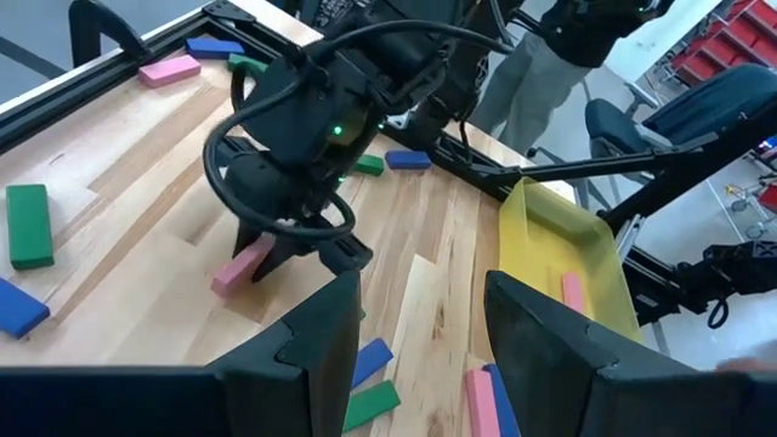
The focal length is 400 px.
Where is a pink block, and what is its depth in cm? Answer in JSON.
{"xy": [158, 74], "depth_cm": 47.6}
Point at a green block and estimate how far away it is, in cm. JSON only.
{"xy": [376, 401], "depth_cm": 36.2}
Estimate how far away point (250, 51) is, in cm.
59.5
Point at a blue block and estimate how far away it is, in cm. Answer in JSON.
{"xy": [22, 311], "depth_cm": 28.1}
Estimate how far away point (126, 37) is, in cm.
45.9
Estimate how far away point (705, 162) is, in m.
0.55
